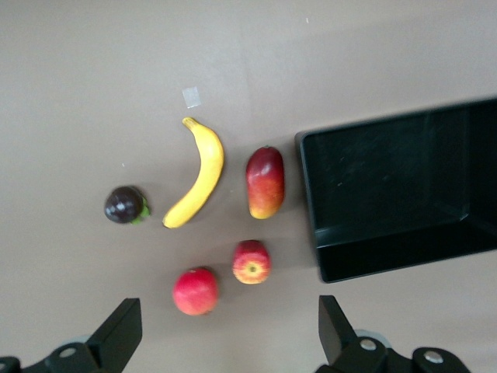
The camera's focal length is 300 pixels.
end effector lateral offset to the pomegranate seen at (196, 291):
Left 8.3 cm
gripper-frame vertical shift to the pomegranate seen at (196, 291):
Down 13.9 cm
